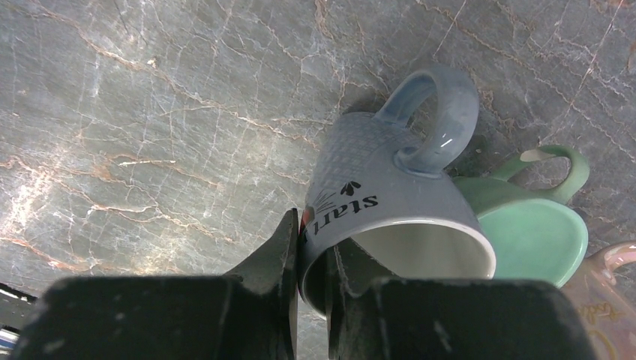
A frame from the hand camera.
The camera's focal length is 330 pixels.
fingers to the light green mug how far
Use metres.
About 0.13 metres
